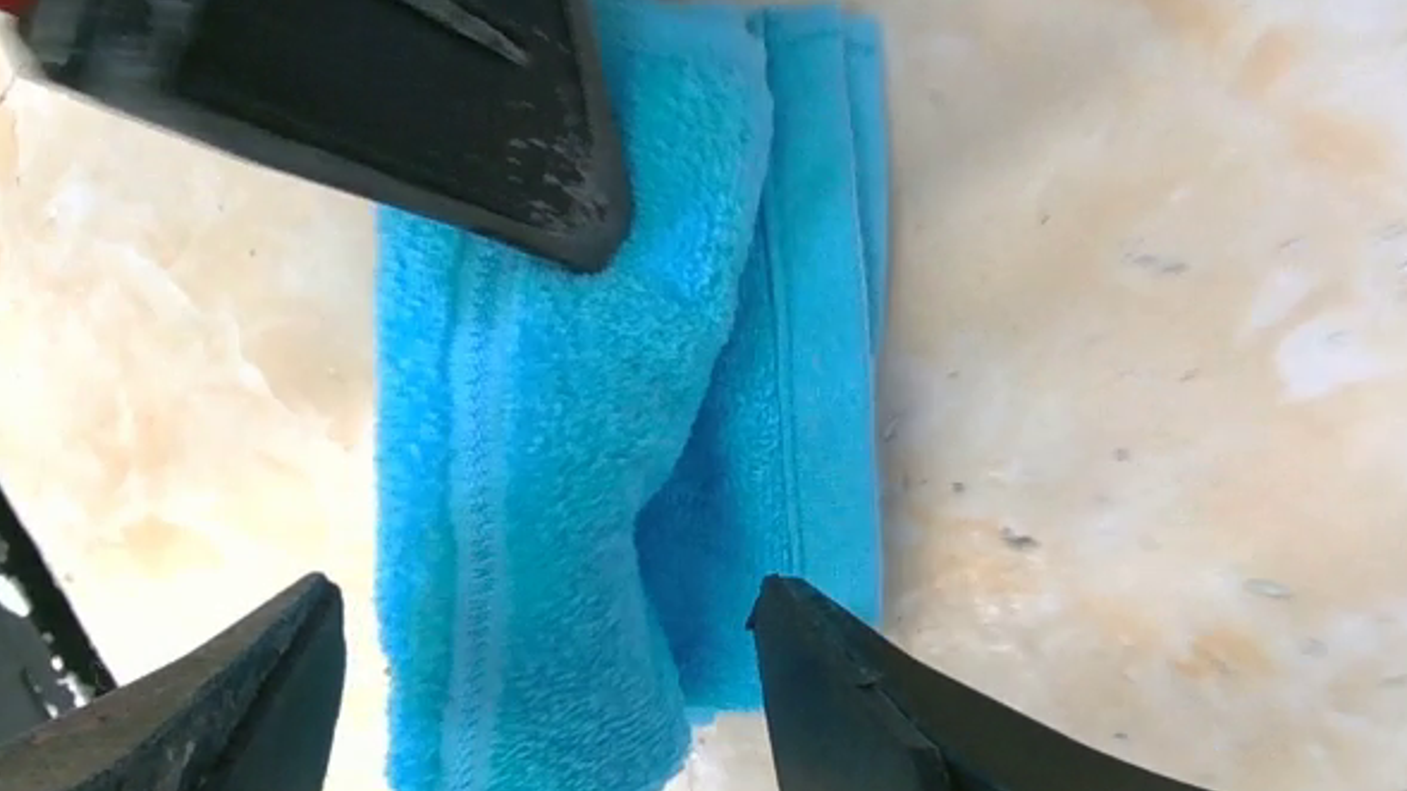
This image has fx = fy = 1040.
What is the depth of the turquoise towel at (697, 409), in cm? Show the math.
True size ≈ 8.1 cm
Opposite edges: (381, 404), (870, 413)
Size in the image = √((870 − 381)² + (413 − 404)²) = 489 px
Depth = focal length × true size ÷ size in the image = 1040 × 8.1 ÷ 489 = 17.2 cm
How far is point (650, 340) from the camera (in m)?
0.156
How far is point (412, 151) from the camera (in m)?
0.125
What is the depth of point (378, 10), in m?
0.116
